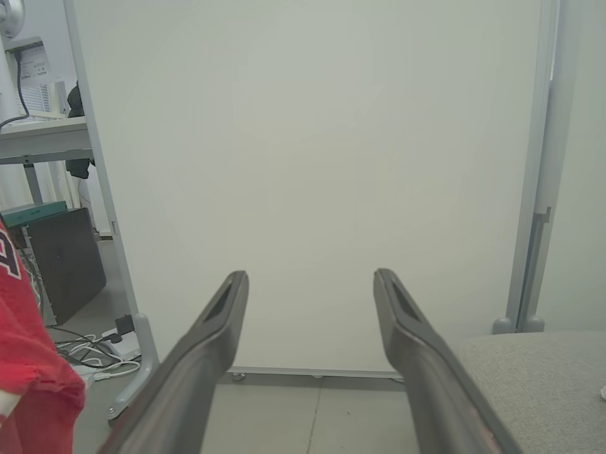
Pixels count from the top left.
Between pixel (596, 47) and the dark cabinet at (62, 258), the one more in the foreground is pixel (596, 47).
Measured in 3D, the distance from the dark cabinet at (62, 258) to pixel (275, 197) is one thousand one hundred forty-nine millimetres.
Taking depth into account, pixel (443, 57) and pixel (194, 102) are four hundred ninety-three millimetres apart.
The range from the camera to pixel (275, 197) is six hundred eighty-five millimetres.
